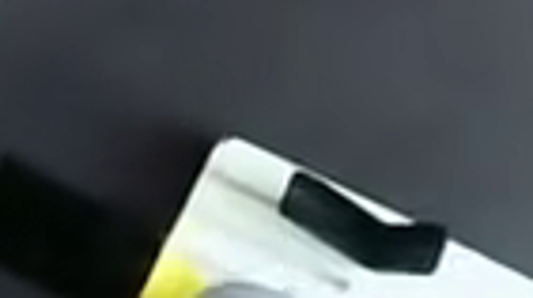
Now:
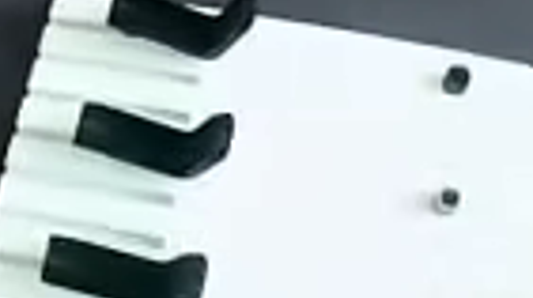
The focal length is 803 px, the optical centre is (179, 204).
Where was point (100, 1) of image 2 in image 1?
[273, 172]
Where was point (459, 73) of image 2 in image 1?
out of view
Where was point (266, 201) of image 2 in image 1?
out of view
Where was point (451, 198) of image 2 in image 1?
out of view
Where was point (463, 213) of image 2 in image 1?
out of view
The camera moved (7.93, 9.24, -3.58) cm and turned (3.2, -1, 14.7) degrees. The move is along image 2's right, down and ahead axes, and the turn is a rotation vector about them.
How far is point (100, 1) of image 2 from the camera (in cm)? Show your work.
Match in image 1: (273, 172)
Lens distortion: too large to triangulate
Estimated depth ≈ 38.4 cm
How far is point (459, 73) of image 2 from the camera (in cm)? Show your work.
Match in image 1: out of view, so can't triangulate
Estimated depth ≈ 34.9 cm
